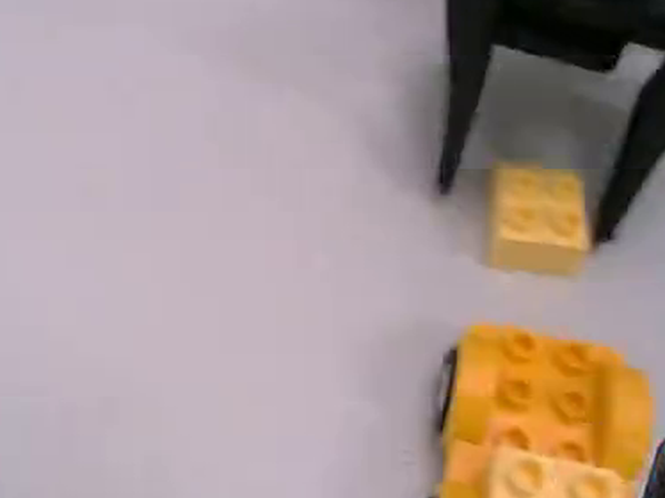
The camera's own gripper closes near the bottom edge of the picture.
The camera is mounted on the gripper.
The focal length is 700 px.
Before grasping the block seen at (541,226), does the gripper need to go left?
No.

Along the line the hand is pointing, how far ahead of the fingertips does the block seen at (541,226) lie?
Something like 0.157 m.

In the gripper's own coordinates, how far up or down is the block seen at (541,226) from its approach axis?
The gripper should go 0.036 m down.

